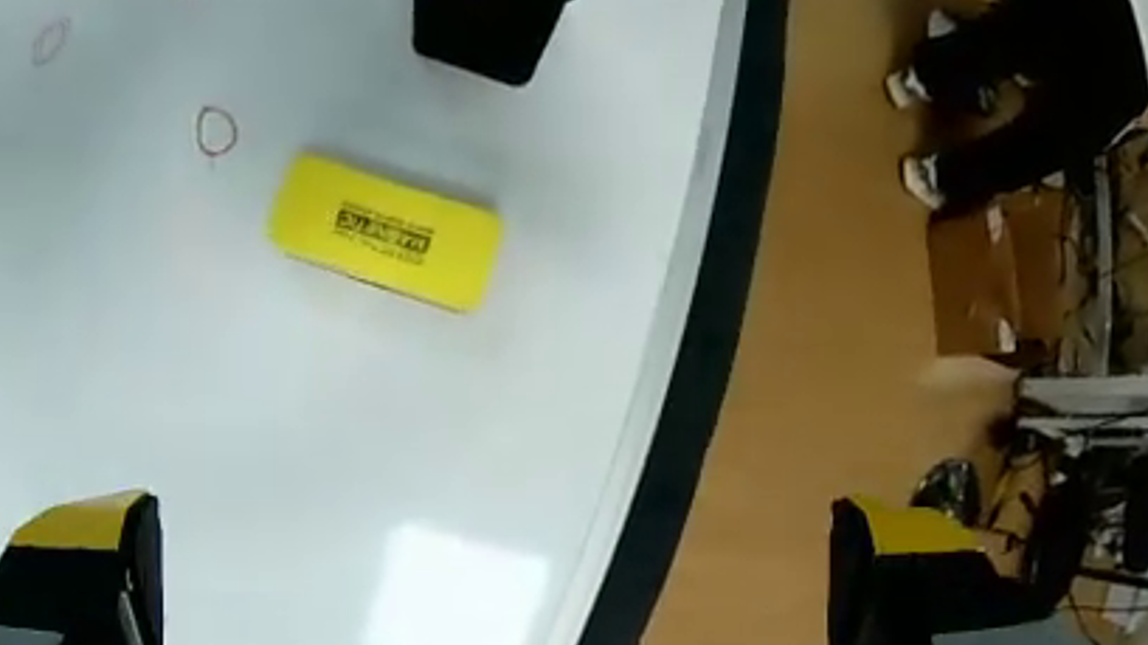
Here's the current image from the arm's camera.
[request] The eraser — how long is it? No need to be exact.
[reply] 4 inches.
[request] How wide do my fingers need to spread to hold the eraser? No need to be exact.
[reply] 2 inches.
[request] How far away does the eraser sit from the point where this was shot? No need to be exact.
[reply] 11 inches.
